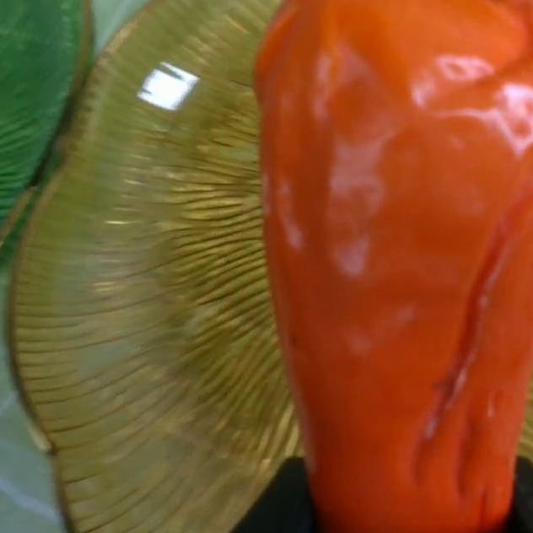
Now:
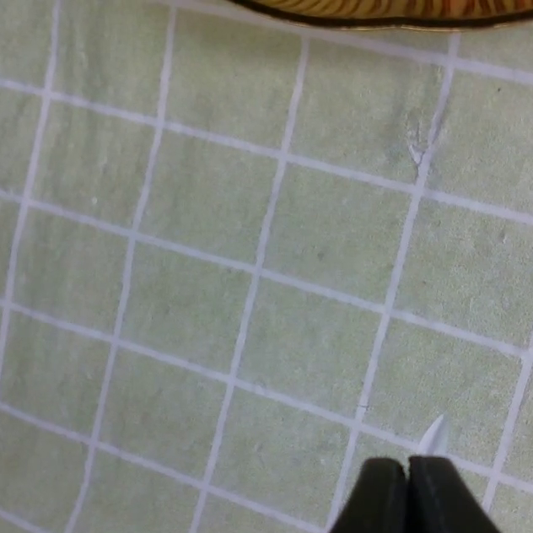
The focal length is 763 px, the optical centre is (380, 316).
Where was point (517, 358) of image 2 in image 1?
out of view
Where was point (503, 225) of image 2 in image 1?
out of view
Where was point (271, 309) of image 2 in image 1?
out of view
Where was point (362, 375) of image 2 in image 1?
out of view
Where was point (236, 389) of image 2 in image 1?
out of view
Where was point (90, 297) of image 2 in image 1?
out of view
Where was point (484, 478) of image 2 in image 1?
out of view
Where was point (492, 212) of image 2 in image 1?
out of view
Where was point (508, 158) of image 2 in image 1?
out of view
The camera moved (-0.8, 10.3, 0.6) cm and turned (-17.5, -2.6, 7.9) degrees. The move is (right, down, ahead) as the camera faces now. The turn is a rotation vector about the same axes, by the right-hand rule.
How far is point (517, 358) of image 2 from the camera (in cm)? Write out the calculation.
Match in image 1: out of view, so can't triangulate
Depth: about 24.0 cm
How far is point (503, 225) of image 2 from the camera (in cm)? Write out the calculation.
Match in image 1: out of view, so can't triangulate
Depth: about 23.8 cm
